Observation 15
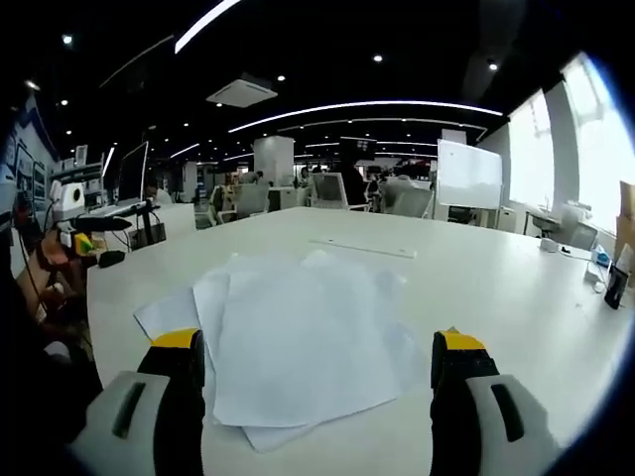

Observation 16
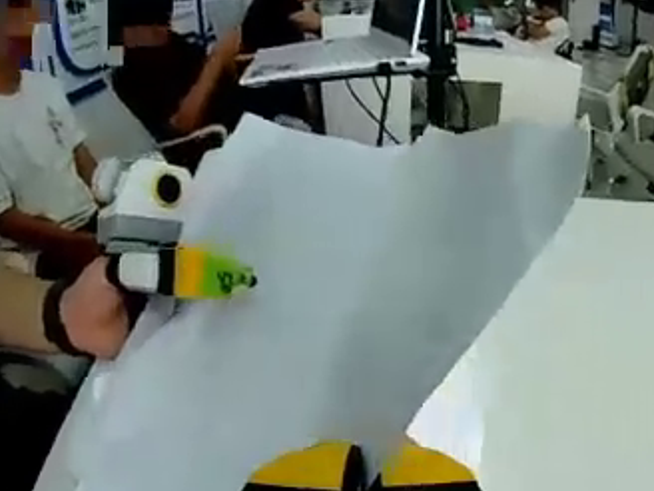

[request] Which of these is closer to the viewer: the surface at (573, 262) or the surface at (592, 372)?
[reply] surface at (592, 372)
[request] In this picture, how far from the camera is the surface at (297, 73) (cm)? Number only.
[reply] 54.9
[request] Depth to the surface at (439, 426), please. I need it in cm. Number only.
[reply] 24.5
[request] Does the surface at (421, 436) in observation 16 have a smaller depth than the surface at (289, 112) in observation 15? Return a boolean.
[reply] true
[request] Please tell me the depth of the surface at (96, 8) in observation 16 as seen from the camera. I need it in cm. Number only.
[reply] 171.0
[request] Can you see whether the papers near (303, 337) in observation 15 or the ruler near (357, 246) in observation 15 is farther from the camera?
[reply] ruler
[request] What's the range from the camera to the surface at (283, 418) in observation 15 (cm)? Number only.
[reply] 12.0
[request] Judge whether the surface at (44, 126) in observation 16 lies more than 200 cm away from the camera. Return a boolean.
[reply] false
